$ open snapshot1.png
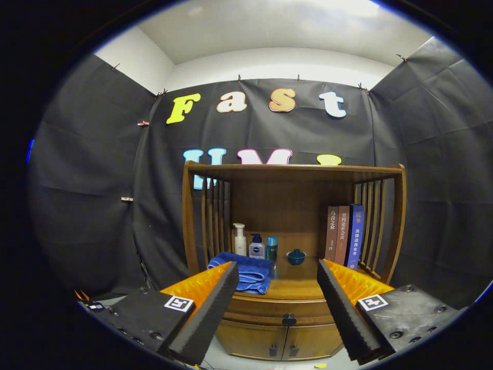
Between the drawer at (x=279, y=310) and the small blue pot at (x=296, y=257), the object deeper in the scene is the small blue pot.
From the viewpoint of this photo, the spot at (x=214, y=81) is 132.7 cm away.
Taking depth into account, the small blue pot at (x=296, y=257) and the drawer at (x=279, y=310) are 26.2 cm apart.
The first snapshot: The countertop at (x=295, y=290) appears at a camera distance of 37.5 cm.
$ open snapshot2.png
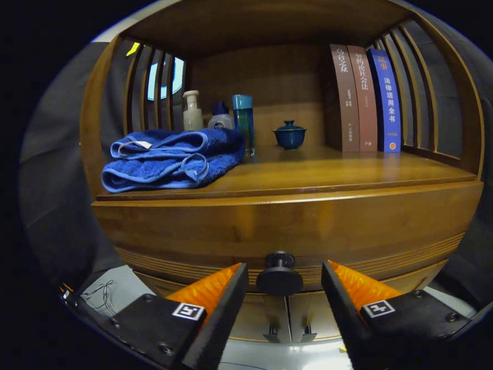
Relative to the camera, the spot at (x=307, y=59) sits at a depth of 36.7 cm.
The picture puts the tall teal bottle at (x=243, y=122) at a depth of 33.7 cm.
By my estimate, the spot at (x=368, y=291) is 7.0 cm from the camera.
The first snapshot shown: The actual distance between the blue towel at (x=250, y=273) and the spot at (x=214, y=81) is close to 171.5 cm.
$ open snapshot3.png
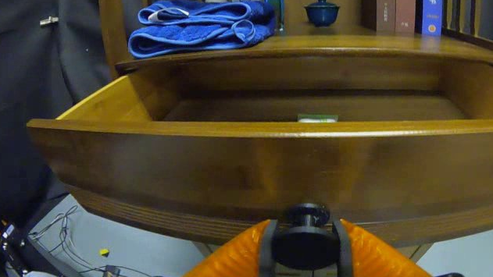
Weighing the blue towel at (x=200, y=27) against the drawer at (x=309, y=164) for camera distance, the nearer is the drawer.
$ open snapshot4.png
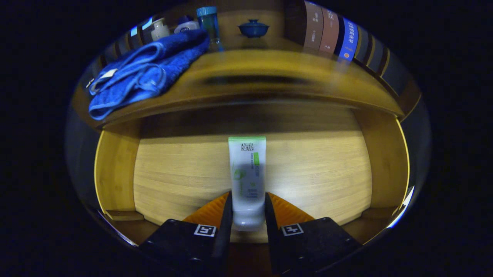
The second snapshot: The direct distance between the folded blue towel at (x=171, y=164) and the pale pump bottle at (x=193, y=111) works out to 23.4 cm.
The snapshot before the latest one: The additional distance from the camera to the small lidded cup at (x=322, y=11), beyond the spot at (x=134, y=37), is 12.2 cm.
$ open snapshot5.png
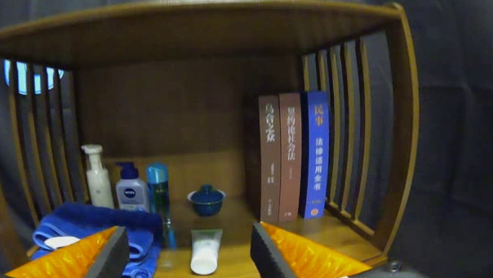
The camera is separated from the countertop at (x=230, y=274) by 33.3 cm.
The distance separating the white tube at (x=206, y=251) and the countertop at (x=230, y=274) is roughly 5.8 cm.
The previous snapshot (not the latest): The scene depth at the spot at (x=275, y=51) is 11.9 cm.
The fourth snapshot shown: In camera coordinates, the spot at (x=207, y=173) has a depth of 18.1 cm.
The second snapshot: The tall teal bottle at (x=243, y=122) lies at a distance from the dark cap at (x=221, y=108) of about 8.2 cm.
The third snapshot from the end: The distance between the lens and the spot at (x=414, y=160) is 11.5 cm.
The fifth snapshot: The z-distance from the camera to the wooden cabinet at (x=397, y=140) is 31.8 cm.
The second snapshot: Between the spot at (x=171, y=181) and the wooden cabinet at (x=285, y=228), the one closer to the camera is the wooden cabinet at (x=285, y=228).
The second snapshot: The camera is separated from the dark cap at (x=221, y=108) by 36.7 cm.
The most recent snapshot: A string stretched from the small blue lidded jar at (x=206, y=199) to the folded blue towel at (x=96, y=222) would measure 21.6 cm.
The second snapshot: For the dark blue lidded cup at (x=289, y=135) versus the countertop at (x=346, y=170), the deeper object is the dark blue lidded cup.
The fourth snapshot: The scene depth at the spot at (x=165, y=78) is 7.4 cm.
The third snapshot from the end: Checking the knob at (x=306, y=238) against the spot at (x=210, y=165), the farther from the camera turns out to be the spot at (x=210, y=165).
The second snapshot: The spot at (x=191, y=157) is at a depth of 18.1 cm.
